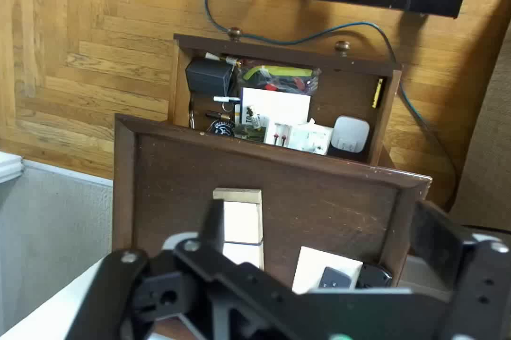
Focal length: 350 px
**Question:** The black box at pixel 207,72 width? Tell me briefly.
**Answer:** Close to 84 millimeters.

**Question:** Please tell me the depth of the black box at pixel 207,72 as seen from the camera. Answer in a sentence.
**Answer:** The black box at pixel 207,72 sits about 623 millimeters away.

